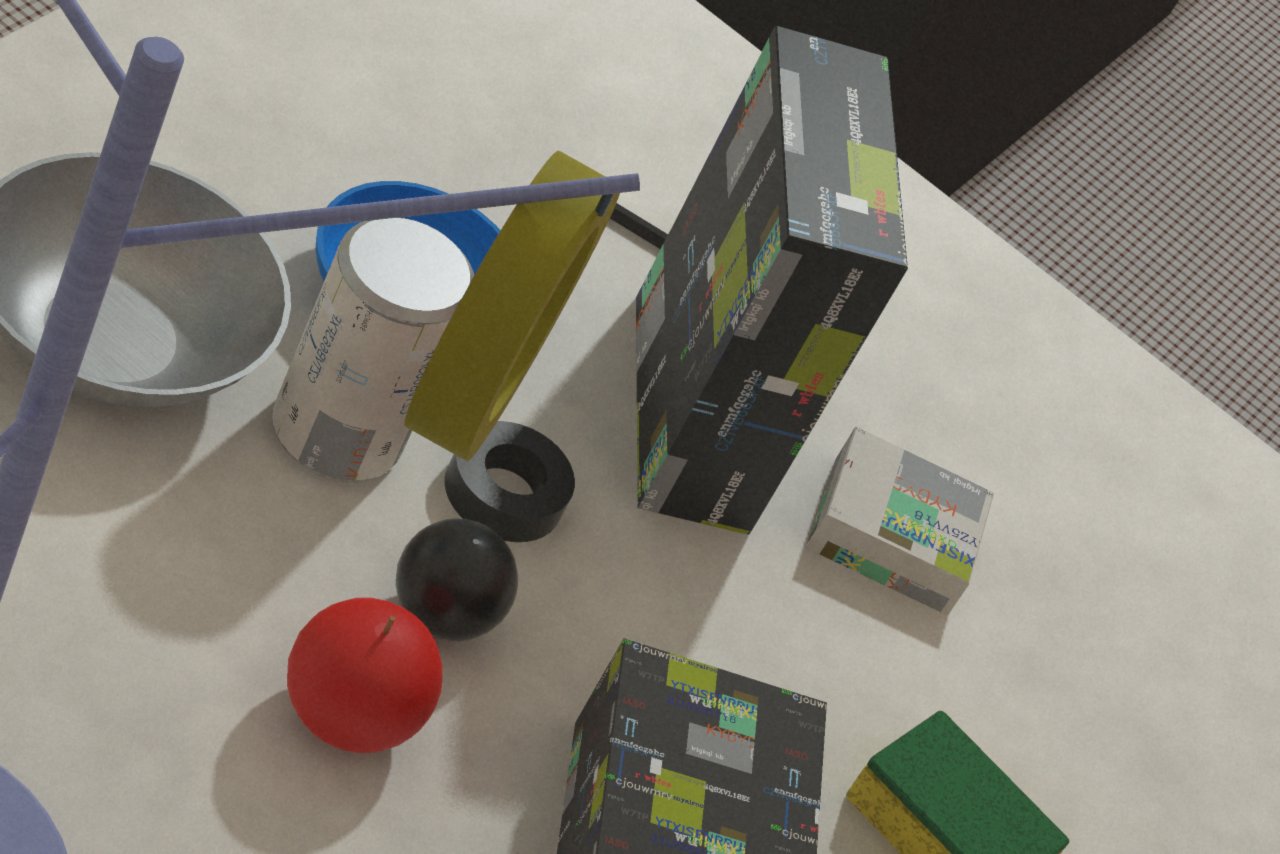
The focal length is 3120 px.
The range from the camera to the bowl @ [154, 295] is 5.0 ft.
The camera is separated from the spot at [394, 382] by 4.7 ft.
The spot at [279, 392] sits 4.9 ft from the camera.
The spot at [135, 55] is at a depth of 3.1 ft.
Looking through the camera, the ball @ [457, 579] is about 4.6 ft away.
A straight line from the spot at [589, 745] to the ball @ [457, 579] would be 0.3 ft long.
